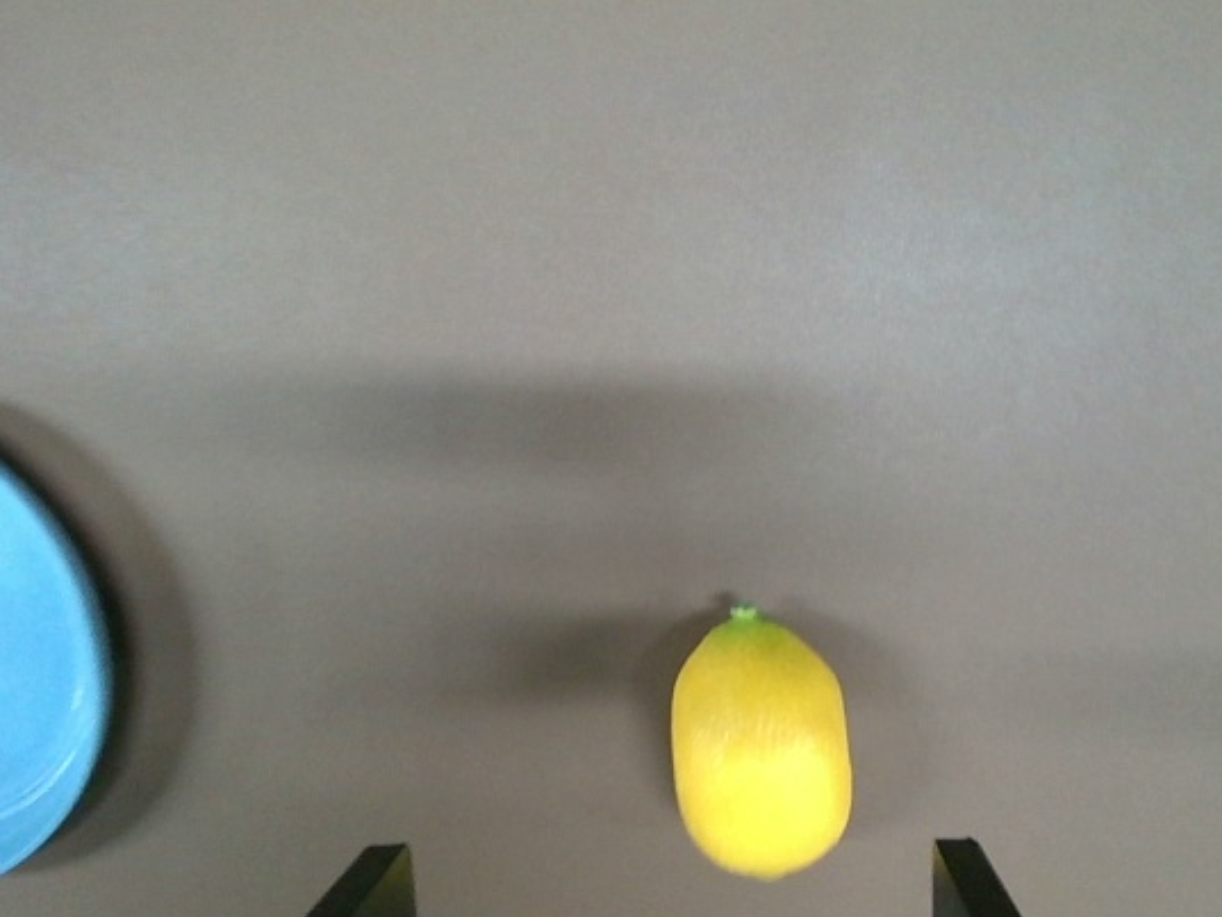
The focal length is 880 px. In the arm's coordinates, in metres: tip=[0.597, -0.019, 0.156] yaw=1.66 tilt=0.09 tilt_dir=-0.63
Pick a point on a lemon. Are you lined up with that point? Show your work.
Lemon: at (761, 745)
Where the gripper would land: (719, 647)
Error right in the picture ≈ 0.014 m
Error up in the picture ≈ -0.022 m
Picture right, in the arm's axes = (cos(yaw), sin(yaw)) = (cos(1.66), sin(1.66)) = (-0.089, 0.996)
Picture up, in the arm's axes = (-sin(yaw), cos(yaw)) = (-0.996, -0.089)
Move = error right × picture right + error up × picture up = 0.014 × (-0.089, 0.996) + (-0.022) × (-0.996, -0.089) = (0.021, 0.016) m
Goal = tip + move = (0.597, -0.019) + (0.021, 0.016) = (0.618, -0.003) m
Distance to move = √(0.021² + 0.016²) = 0.026 m
Lined up (within 0.02 m)? 0.026 ≥ 0.02, so no
